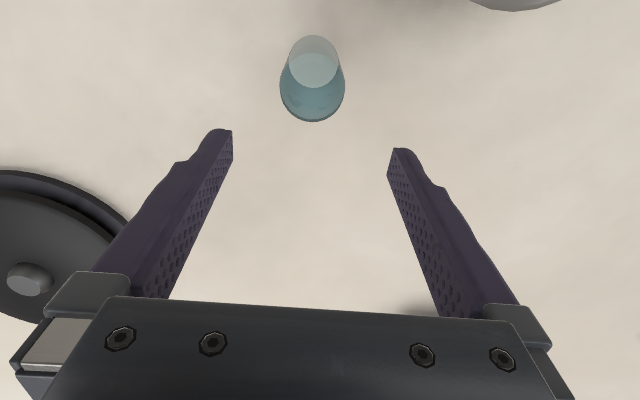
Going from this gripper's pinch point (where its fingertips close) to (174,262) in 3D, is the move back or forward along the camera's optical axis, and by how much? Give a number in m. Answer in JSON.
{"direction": "back", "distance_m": 0.071}

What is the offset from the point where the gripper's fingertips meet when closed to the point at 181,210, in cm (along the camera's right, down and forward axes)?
(-4.0, 2.7, -6.5)

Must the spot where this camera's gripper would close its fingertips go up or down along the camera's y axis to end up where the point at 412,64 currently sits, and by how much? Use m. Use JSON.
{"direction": "up", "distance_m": 0.075}

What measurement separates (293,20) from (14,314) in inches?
16.30

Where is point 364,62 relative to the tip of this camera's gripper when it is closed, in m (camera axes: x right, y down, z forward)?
(0.036, -0.076, 0.067)

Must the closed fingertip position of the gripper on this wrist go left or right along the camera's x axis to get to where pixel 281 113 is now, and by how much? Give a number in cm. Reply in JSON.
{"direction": "left", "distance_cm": 2.7}

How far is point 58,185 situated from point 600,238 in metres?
0.520

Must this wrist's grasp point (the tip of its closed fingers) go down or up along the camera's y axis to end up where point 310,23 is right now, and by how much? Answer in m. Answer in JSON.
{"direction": "up", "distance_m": 0.097}

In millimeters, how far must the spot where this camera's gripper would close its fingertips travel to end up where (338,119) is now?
101

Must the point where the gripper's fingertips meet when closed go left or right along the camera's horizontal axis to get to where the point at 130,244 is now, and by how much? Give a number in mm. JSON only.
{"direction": "left", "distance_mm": 47}

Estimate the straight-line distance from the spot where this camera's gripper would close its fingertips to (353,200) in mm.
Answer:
140

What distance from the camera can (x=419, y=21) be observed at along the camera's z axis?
0.220 meters

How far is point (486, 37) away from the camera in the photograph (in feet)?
0.740

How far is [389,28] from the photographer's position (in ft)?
0.728

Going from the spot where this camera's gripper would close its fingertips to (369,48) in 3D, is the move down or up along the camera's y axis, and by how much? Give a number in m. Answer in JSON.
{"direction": "up", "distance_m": 0.084}

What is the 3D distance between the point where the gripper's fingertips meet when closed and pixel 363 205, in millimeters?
147

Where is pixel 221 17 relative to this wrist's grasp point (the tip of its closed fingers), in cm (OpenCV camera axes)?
(-6.3, -9.9, 5.1)

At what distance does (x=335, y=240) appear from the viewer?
327mm

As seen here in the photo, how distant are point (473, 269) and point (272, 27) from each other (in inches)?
8.02

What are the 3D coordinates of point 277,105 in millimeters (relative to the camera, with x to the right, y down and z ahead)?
(-33, -74, 251)
